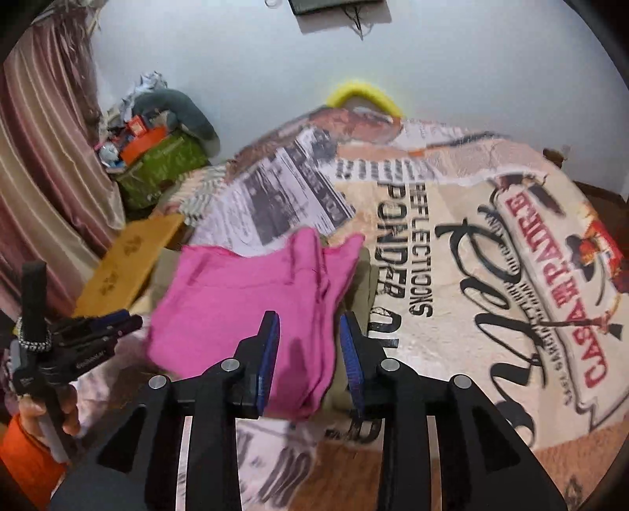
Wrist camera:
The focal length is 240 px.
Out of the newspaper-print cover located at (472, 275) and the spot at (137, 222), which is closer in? newspaper-print cover located at (472, 275)
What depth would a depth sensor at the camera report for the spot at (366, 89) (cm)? 91.1
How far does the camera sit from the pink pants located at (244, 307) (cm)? 20.9
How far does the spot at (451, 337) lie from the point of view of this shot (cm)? 17.1
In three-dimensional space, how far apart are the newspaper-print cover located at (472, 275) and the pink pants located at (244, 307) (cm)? 23.7
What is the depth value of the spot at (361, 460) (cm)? 13.1
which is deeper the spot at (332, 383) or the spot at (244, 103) spot at (244, 103)
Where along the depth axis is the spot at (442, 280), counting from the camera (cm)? 23.1
